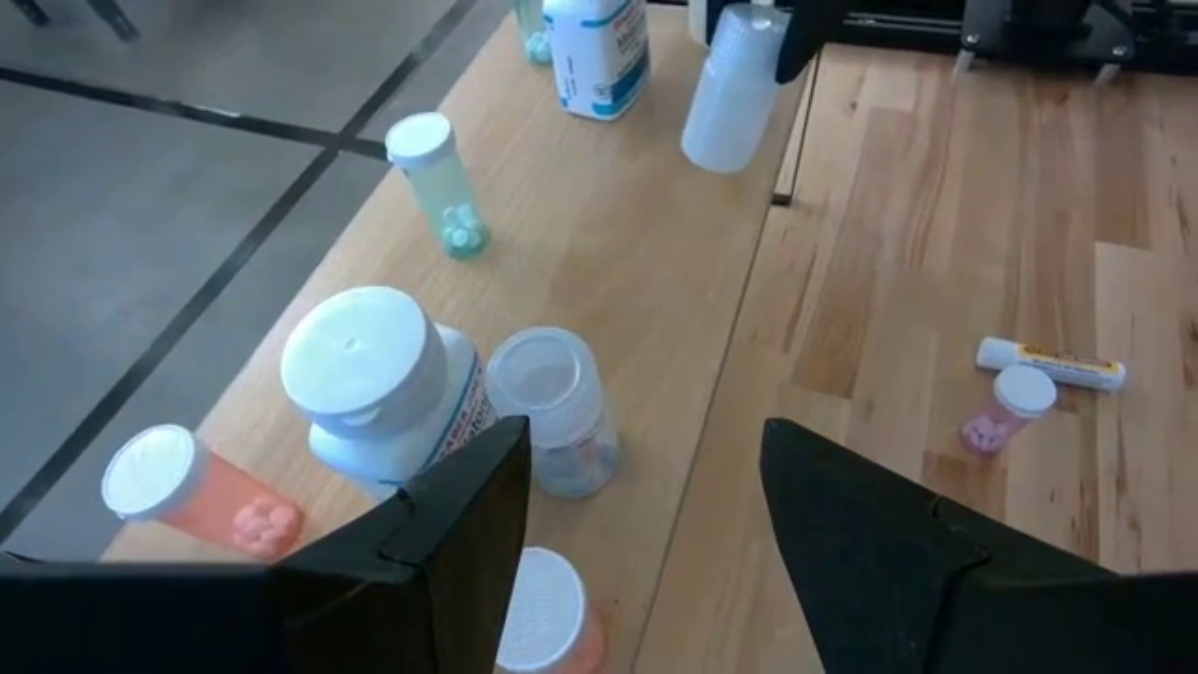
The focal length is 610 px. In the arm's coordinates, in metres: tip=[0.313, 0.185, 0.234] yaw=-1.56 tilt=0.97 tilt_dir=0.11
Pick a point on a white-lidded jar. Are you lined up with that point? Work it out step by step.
White-lidded jar: at (543, 373)
Spot straight below the gripper: (692, 656)
Offset right in the picture: about -0.034 m
Offset up in the picture: about 0.045 m
Picture right, in the arm's axes = (cos(yaw), sin(yaw)) = (cos(-1.56), sin(-1.56)) = (0.011, -1.000)
Picture up, in the arm's axes = (-sin(yaw), cos(yaw)) = (1.000, 0.011)
Move = offset right * picture right + offset up * picture up = -0.034 * (0.011, -1.000) + 0.045 * (1.000, 0.011) = (0.045, 0.034) m
Target = tip + move = (0.313, 0.185) + (0.045, 0.034) = (0.358, 0.219) m
Length of the move = sqrt(0.045^2 + 0.034^2) = 0.056 m
Lined up (within 0.02 m)? 0.056 >= 0.02, so no
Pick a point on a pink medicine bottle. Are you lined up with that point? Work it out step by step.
Pink medicine bottle: at (1024, 390)
Spot straight below the gripper: (692, 656)
Offset right in the picture: about 0.176 m
Offset up in the picture: about 0.107 m
Picture right, in the arm's axes = (cos(yaw), sin(yaw)) = (cos(-1.56), sin(-1.56)) = (0.011, -1.000)
Picture up, in the arm's axes = (-sin(yaw), cos(yaw)) = (1.000, 0.011)
Move = offset right * picture right + offset up * picture up = 0.176 * (0.011, -1.000) + 0.107 * (1.000, 0.011) = (0.109, -0.175) m
Target = tip + move = (0.313, 0.185) + (0.109, -0.175) = (0.422, 0.010) m
Length of the move = sqrt(0.109^2 + (-0.175)^2) = 0.206 m
Lined up (within 0.02 m)? 0.206 >= 0.02, so no
